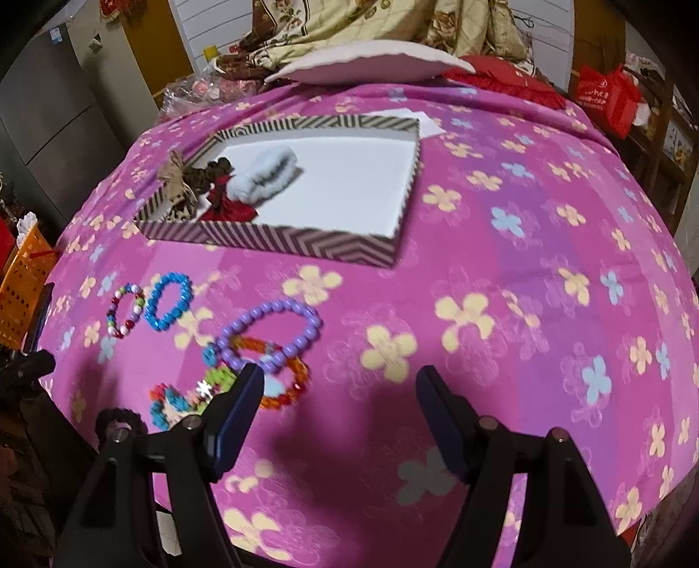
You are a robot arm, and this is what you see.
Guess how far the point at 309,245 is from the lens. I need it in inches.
Approx. 8.2 inches
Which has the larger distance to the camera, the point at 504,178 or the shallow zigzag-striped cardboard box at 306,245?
The point at 504,178
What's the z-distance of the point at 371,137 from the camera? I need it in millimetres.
Approx. 320 millimetres
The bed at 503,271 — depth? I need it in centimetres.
Approx. 19.0 centimetres
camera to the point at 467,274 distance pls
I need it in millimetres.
Approx. 194 millimetres
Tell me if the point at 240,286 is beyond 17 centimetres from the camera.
Yes
